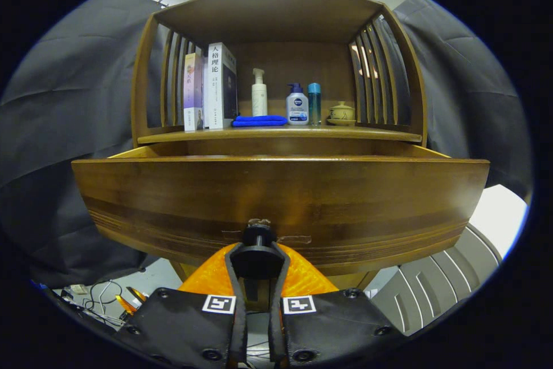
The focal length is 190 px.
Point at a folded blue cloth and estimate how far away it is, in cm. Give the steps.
Location: (259, 121)
Opposite edges: (233, 122), (287, 120)
Span in the image = sqrt((287 - 233)**2 + (122 - 120)**2) = 54 px
Real span ~ 13.6 cm
Depth = focal length * real span / span in the image = 190 * 13.6 / 54 = 47.9 cm
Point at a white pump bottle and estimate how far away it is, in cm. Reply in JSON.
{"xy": [259, 94], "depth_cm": 47.7}
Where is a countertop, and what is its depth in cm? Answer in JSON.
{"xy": [285, 133], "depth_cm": 27.2}
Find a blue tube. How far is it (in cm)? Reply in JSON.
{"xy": [314, 104], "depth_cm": 47.6}
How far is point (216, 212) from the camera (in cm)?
15.3
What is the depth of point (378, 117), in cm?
40.4
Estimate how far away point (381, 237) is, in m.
0.150
